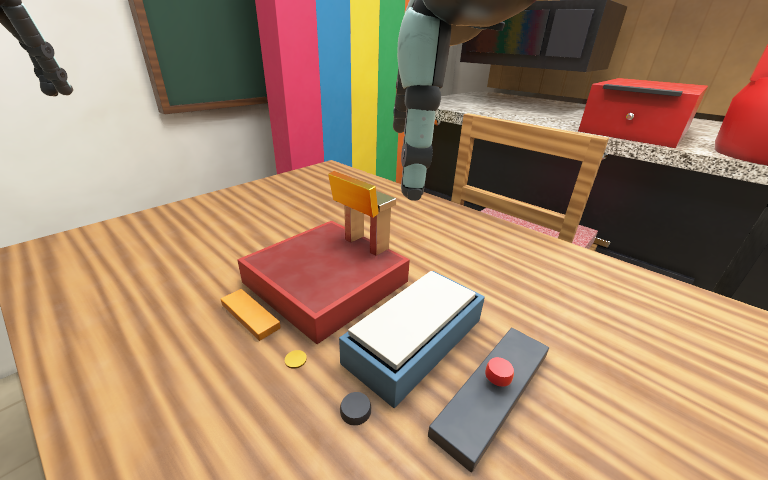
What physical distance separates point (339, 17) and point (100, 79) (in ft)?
3.07

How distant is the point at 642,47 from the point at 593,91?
994 mm

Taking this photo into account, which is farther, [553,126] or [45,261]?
[553,126]

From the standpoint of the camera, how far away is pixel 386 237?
2.520ft

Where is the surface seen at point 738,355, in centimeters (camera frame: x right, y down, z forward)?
(64.2, 20.9, 63.3)

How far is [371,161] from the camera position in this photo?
1.89 m

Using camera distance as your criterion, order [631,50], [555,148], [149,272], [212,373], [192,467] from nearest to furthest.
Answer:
[192,467], [212,373], [149,272], [555,148], [631,50]

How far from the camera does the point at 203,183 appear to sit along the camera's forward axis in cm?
172.0

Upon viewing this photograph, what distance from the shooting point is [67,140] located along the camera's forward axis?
1.29 m

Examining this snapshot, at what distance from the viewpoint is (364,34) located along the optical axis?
1.56m

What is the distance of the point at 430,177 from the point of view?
2220 millimetres

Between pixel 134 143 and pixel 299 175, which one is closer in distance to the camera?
pixel 299 175

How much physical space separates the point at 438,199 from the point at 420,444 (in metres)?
0.85

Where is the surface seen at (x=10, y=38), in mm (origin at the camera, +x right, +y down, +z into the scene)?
(-1182, -638, 1107)

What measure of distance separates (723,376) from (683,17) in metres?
2.16

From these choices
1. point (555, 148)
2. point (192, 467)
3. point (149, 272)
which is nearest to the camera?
point (192, 467)

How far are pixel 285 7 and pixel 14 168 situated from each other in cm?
110.2

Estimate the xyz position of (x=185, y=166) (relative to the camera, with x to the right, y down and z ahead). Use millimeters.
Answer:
(-925, -343, 1630)

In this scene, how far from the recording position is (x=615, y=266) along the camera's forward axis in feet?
2.87

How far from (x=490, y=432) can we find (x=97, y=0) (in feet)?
5.75

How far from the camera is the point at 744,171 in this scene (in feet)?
3.92

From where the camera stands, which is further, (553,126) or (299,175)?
(553,126)

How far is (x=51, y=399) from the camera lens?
0.51 metres
